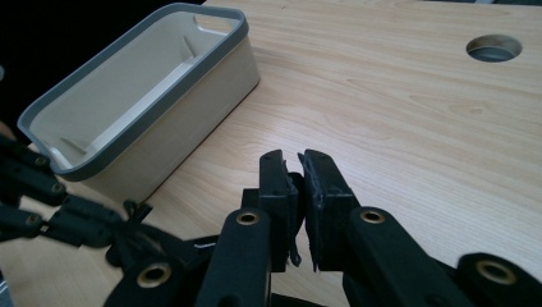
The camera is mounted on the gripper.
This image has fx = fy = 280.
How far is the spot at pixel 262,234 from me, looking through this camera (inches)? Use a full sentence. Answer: In this image, the depth of the spot at pixel 262,234 is roughly 2.5 in.
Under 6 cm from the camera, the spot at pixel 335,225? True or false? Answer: false
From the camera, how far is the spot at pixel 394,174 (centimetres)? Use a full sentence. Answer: The spot at pixel 394,174 lies at roughly 25.4 cm from the camera.
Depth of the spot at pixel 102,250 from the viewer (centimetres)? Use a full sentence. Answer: Measured from the camera, the spot at pixel 102,250 is 29.6 cm away.
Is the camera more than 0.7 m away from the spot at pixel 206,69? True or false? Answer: false
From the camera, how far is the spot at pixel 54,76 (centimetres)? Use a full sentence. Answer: The distance between the lens and the spot at pixel 54,76 is 60.6 cm.
